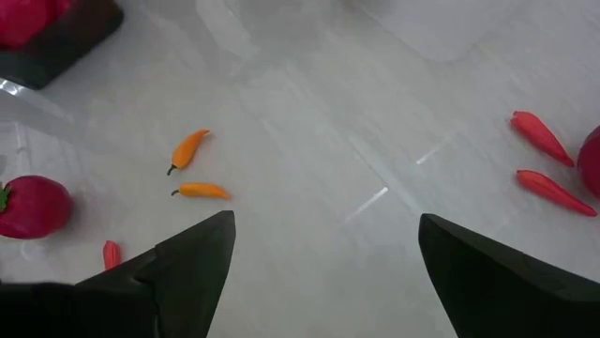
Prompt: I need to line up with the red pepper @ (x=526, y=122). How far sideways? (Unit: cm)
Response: 17.6 centimetres to the right

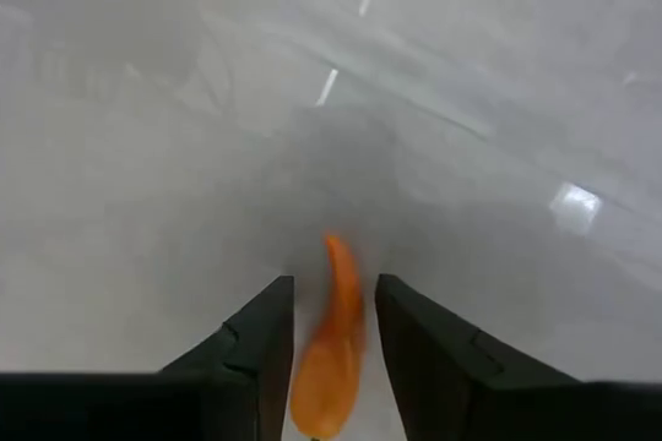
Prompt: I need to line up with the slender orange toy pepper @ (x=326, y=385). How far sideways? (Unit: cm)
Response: 0.4 centimetres to the left

